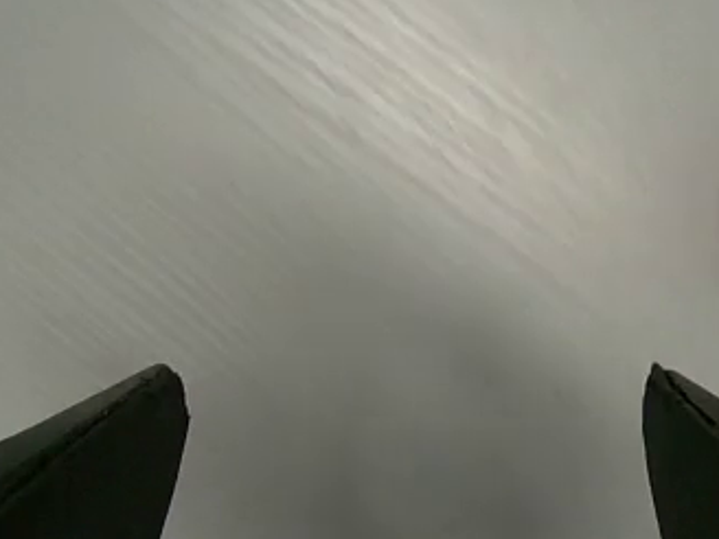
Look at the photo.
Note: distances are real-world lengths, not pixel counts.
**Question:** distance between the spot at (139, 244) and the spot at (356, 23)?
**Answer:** approximately 0.092 m

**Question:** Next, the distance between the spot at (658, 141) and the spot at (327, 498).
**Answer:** approximately 0.148 m

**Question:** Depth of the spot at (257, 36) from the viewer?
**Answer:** approximately 0.260 m

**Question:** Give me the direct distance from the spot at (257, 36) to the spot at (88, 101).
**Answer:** approximately 0.054 m

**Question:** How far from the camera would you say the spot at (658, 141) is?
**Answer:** approximately 0.252 m

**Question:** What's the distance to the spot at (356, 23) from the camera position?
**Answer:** approximately 0.257 m

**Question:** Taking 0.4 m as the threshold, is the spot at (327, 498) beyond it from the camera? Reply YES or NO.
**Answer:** NO

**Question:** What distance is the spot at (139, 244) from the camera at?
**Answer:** approximately 0.265 m

